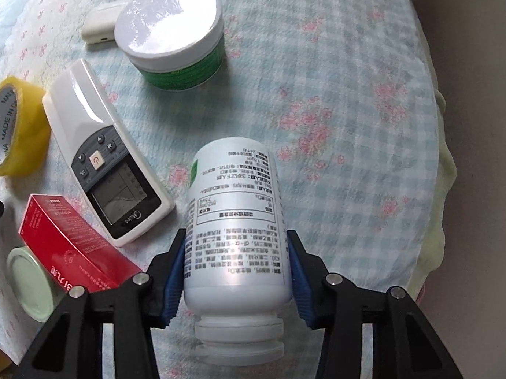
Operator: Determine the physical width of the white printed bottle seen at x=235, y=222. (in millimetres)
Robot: approximately 47 mm
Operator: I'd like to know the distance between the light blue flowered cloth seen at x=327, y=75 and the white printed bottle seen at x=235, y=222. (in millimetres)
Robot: approximately 159 mm
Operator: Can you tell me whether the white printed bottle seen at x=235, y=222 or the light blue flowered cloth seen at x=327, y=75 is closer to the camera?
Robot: the white printed bottle
